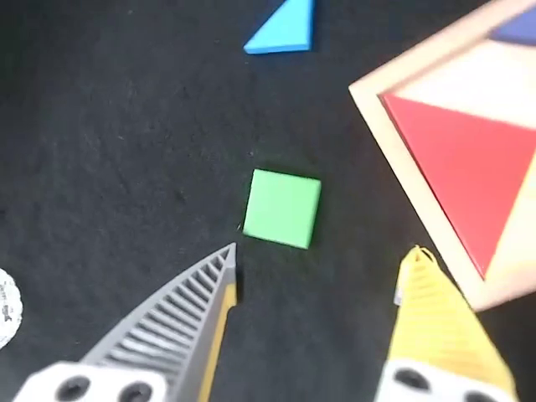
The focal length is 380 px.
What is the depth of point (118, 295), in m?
0.237
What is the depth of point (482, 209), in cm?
16.7
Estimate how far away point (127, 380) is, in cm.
7.1
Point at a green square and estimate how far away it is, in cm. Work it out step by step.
Position in the image: (282, 208)
Edge pixels: (248, 200), (316, 215)
Size in pixels = √((316 - 248)² + (215 - 200)²) = 70 px
True size ≈ 3.6 cm
Distance = focal length · true size / size in pixels = 380 · 3.6 / 70 = 19.5 cm
